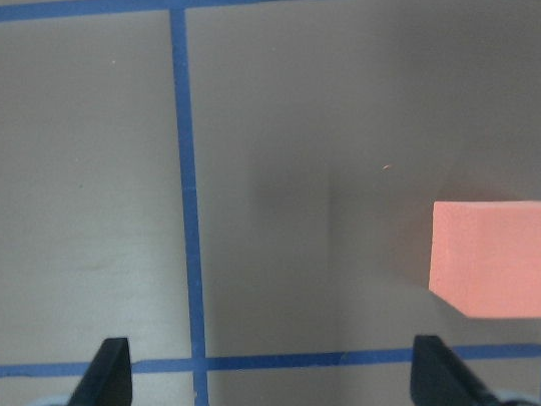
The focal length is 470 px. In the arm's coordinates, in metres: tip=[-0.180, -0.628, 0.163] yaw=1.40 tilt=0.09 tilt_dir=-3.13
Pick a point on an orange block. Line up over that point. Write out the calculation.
Orange block: pixel (490, 250)
Going straight down, the gripper lands at: (262, 264)
Offset right in the image ~ 0.123 m
Offset up in the image ~ 0.018 m
Image right, in the arm's axes = (cos(yaw), sin(yaw)) = (cos(1.40), sin(1.40)) = (0.170, 0.985)
Image up, in the arm's axes = (-sin(yaw), cos(yaw)) = (-0.985, 0.170)
Move = offset right * image right + offset up * image up = 0.123 * (0.170, 0.985) + 0.018 * (-0.985, 0.170) = (0.003, 0.124) m
Target = tip + move = (-0.180, -0.628) + (0.003, 0.124) = (-0.177, -0.504) m
Length of the move = sqrt(0.003**2 + 0.124**2) = 0.124 m
Lined up before the move (within 0.02 m)? 0.124 >= 0.02, so no
